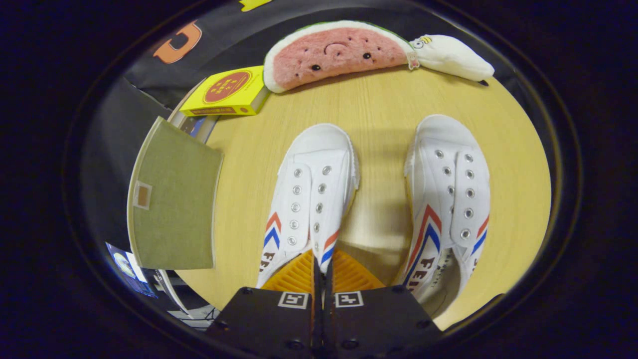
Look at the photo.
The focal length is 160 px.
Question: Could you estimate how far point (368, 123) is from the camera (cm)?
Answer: Point (368, 123) sits about 19.6 cm away.

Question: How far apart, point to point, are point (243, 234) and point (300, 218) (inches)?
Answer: I'd say 4.7 in.

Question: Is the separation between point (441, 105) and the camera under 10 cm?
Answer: nope

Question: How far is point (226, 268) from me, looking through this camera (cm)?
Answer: I'd estimate 19.7 cm.

